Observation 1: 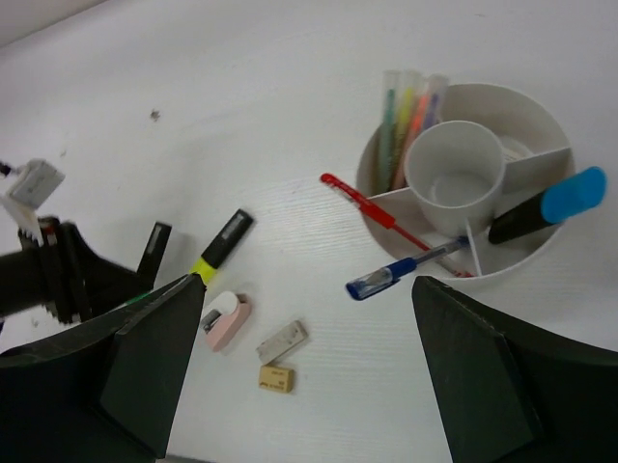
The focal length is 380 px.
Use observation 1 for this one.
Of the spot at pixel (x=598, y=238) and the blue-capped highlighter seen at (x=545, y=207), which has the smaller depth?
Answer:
blue-capped highlighter seen at (x=545, y=207)
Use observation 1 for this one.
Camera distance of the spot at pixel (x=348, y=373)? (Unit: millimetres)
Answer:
361
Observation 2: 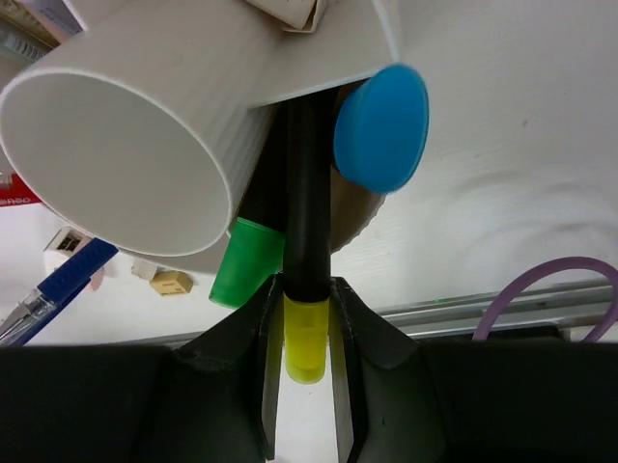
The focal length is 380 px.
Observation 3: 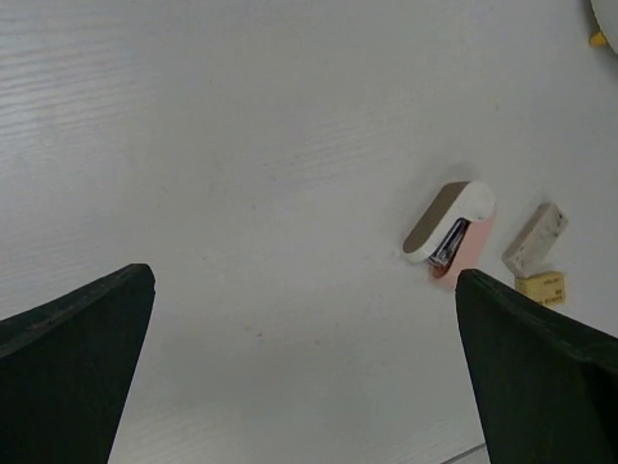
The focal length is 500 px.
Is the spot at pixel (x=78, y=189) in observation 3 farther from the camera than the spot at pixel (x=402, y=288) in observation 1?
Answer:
No.
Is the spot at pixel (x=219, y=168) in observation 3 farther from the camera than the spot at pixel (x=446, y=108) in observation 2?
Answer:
Yes.
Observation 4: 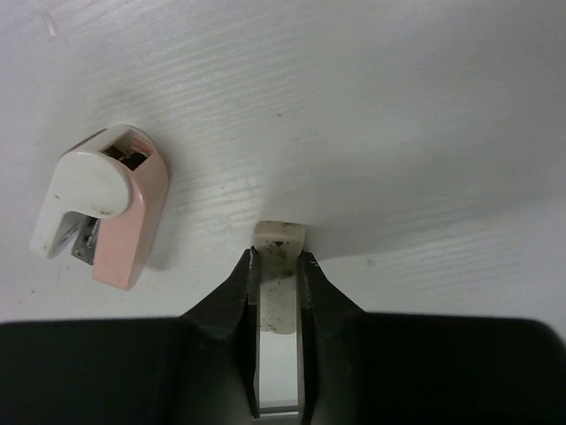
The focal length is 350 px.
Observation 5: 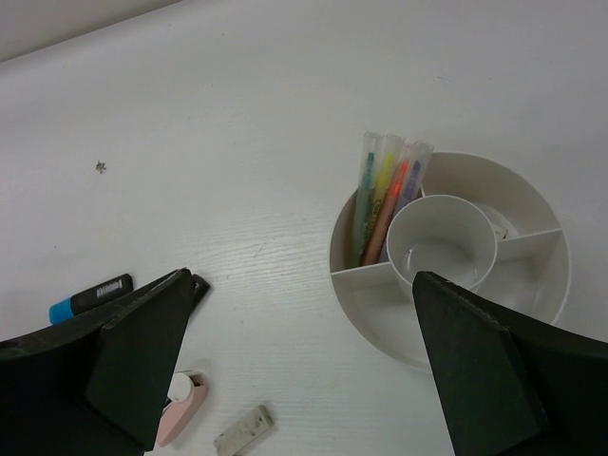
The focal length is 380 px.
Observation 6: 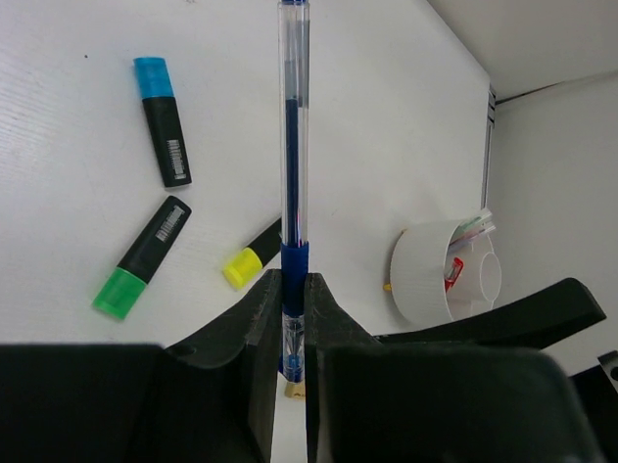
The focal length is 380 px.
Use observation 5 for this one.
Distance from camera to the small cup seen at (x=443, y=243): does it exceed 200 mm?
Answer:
Yes.
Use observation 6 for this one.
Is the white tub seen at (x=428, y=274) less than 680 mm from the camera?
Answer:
Yes.
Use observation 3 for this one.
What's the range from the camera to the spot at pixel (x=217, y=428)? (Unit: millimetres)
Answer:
284
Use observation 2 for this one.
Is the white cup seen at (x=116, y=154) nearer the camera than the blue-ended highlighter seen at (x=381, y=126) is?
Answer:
No.
